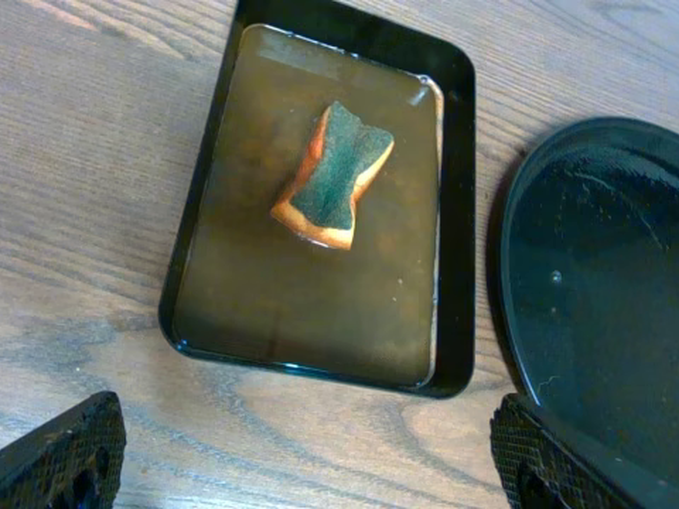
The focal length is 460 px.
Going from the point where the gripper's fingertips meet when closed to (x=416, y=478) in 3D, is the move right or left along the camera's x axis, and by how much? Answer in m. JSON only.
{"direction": "right", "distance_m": 0.055}

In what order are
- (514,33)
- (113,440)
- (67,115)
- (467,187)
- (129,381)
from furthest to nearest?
(514,33) > (467,187) > (67,115) > (129,381) > (113,440)

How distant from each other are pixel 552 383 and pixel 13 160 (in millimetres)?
386

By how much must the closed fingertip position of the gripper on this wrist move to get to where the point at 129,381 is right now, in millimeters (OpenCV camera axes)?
(-109, 36, 151)

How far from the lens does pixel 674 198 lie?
0.46 meters

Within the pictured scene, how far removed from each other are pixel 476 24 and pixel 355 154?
23.2 centimetres

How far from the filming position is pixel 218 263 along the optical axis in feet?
0.92

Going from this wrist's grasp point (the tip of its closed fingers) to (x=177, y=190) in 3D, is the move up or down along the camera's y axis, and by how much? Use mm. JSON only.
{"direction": "up", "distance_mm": 75}

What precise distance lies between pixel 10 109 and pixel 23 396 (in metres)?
0.17

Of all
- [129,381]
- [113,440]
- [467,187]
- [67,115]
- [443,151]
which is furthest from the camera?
[443,151]

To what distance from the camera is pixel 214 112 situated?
0.967 feet

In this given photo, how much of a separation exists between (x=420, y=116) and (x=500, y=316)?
0.549ft

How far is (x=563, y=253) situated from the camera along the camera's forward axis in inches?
15.09

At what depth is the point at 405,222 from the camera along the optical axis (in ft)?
1.11

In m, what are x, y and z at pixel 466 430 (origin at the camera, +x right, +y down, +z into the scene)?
(0.083, 0.117, 0.309)

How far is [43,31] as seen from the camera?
0.29m

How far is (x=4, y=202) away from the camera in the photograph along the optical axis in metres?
0.25

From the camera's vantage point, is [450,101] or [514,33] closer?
[450,101]

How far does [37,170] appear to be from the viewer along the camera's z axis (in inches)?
10.30

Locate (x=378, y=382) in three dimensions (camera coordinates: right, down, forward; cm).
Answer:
(2.4, 8.1, 29.3)

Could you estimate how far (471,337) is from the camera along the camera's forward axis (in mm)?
293

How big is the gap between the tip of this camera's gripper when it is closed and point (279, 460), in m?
0.19

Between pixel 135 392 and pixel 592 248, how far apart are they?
0.37 m

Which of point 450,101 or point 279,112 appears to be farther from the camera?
point 450,101

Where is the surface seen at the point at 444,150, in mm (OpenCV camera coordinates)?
(82, -81, 365)

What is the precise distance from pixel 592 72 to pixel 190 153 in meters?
0.41

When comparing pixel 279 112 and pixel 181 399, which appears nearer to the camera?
pixel 181 399
